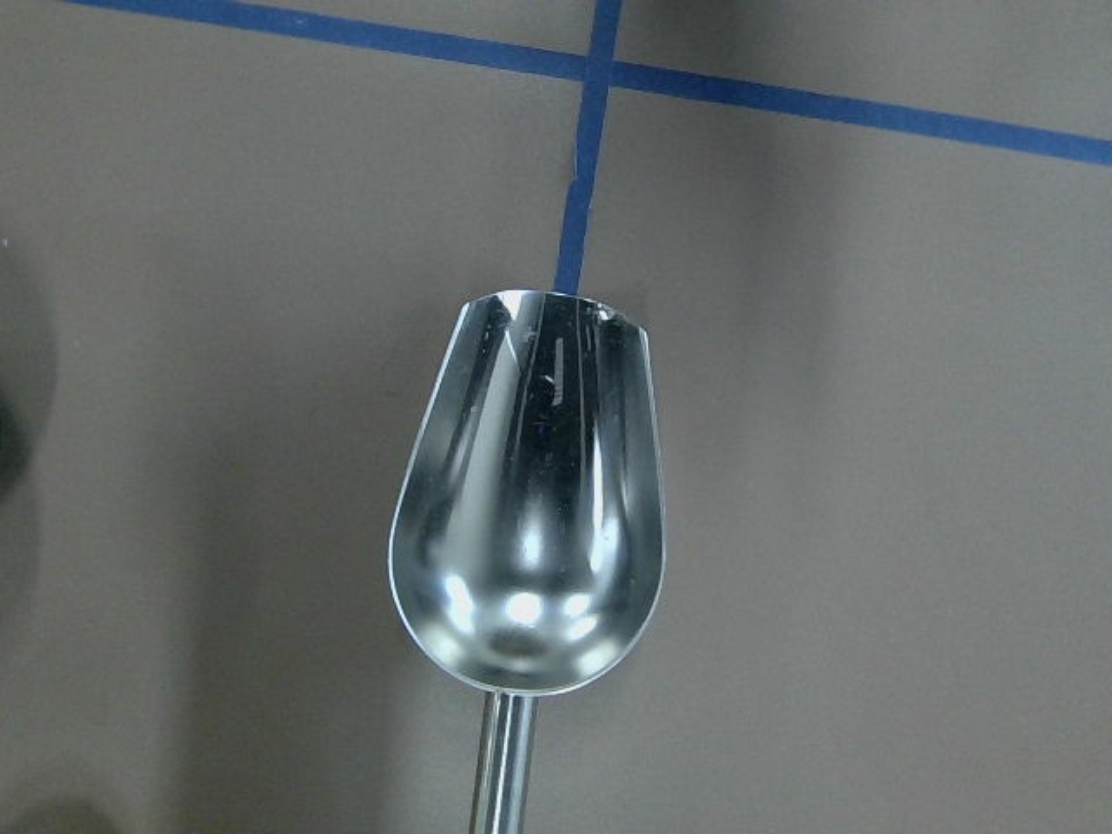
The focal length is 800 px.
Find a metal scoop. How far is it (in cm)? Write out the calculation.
Position in the image: (530, 530)
Opposite edges: (388, 562), (664, 562)
Size in pixels = 664 - 388 = 276 px
Real size ~ 10.4 cm
Depth = focal length * real size / size in pixels = 800 * 10.4 / 276 = 30.1 cm
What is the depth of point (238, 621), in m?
0.321
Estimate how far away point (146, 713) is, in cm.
32.1
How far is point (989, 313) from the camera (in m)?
0.326
